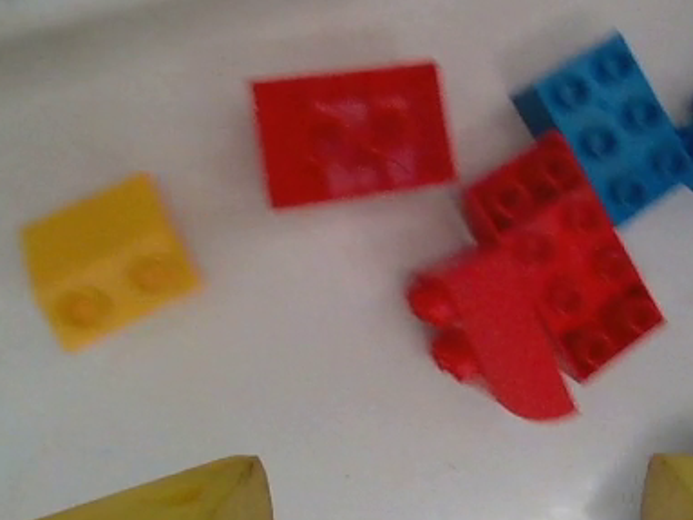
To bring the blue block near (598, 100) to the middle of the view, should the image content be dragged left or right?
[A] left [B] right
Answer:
[A] left
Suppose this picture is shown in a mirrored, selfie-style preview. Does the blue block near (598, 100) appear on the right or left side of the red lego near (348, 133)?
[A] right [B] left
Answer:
[B] left
